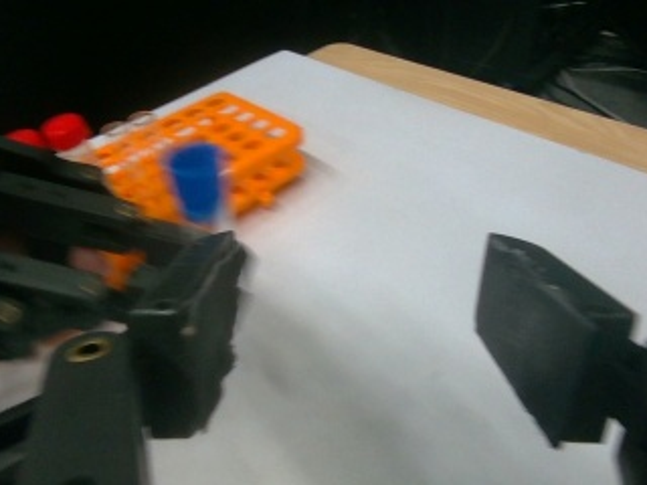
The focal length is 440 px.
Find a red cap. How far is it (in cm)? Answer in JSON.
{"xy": [67, 130], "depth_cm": 23.5}
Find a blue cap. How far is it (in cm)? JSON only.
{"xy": [195, 160], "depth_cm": 11.7}
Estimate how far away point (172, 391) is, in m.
0.07
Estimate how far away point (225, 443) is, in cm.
22.6
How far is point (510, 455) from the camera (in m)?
0.20
